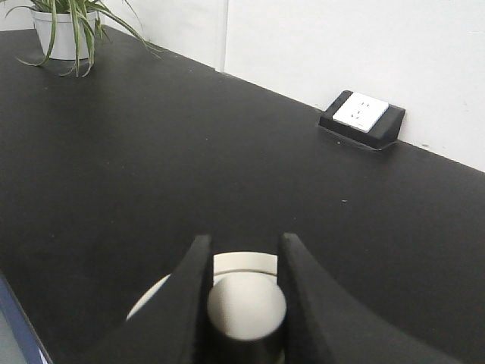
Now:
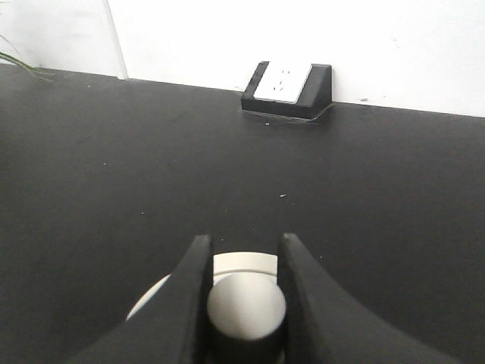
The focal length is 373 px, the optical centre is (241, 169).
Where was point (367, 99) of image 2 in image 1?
[427, 145]
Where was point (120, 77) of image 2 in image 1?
[217, 70]
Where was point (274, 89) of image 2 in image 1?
[352, 116]
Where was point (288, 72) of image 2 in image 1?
[367, 105]
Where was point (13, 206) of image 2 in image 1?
[138, 152]
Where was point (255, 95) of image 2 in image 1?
[334, 117]
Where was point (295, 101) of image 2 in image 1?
[367, 131]
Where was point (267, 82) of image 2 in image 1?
[346, 108]
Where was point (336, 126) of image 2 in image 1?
[396, 160]
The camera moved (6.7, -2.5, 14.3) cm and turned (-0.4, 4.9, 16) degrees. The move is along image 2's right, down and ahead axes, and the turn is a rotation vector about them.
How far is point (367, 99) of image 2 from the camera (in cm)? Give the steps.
Same point in image 1: (427, 145)
Lens distortion: small
Corrected for the turn = (427, 145) rotated by (0.4, -4.9, -16) degrees = (376, 99)
Disparity in x = 376 - 367 = 9 px, too small to triangulate
Estimated depth ~ 66.6 cm
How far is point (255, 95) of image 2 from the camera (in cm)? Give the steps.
Same point in image 1: (334, 117)
Lens distortion: small
Corrected for the turn = (334, 117) rotated by (0.4, -4.9, -16) degrees = (283, 96)
Disparity in x = 283 - 255 = 28 px
Pixels from centre = 283 - 241 = 42 px
Depth = (focal length * move right - pixels from centre * move ahead) / disparity = (373 * 6.7 - 42 * 14.3) / 28 = (2499.1 - 600.6) / 28 = 1898.5 / 28 = 67.8 cm
